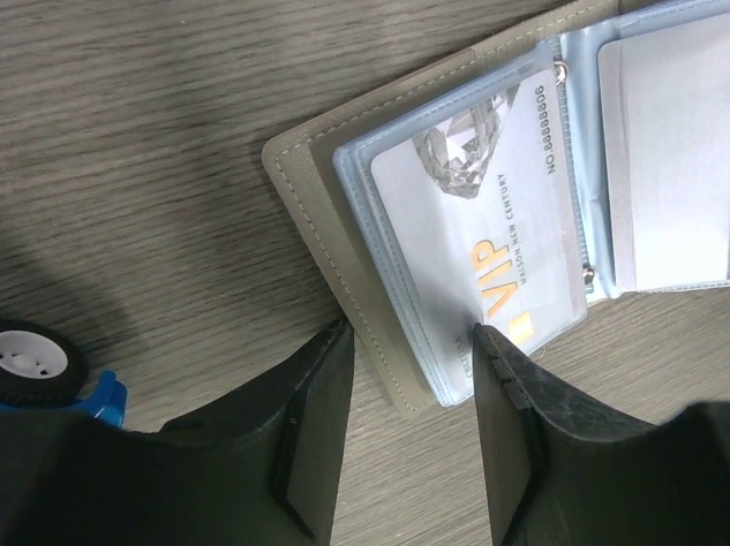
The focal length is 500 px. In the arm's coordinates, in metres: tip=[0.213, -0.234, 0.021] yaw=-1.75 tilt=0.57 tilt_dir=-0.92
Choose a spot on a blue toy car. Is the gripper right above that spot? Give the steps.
Blue toy car: pixel (7, 366)
Where the gripper would land: (408, 331)
Gap right in the image ~ -0.092 m
Gap up in the image ~ 0.020 m, after correcting for the viewing angle (in raw pixels, the point is below the landing spot)
Image right, in the arm's axes = (cos(yaw), sin(yaw)) = (cos(-1.75), sin(-1.75)) = (-0.178, -0.984)
Image up, in the arm's axes = (-sin(yaw), cos(yaw)) = (0.984, -0.178)
Move = gap right * image right + gap up * image up = -0.092 * (-0.178, -0.984) + 0.020 * (0.984, -0.178) = (0.036, 0.087) m
Target = tip + move = (0.213, -0.234) + (0.036, 0.087) = (0.249, -0.147) m
Distance to move = sqrt(0.036**2 + 0.087**2) = 0.094 m
Lined up (within 0.02 m)? 0.094 >= 0.02, so no
